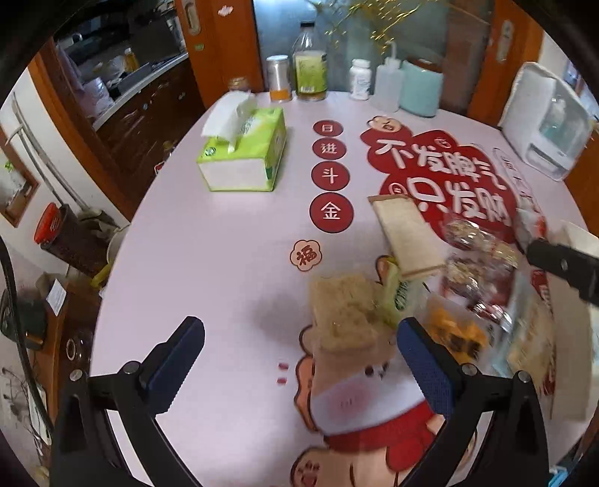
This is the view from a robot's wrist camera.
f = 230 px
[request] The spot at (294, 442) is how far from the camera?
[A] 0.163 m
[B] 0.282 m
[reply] A
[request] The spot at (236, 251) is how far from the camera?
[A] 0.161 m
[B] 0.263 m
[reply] B
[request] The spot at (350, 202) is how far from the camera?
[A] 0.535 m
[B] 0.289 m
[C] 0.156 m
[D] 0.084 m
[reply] B
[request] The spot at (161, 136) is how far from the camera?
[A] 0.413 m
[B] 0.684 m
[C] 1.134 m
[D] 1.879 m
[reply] C
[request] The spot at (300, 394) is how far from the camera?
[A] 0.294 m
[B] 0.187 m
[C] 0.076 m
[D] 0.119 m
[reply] B
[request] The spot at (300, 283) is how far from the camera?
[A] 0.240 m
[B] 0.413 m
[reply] A
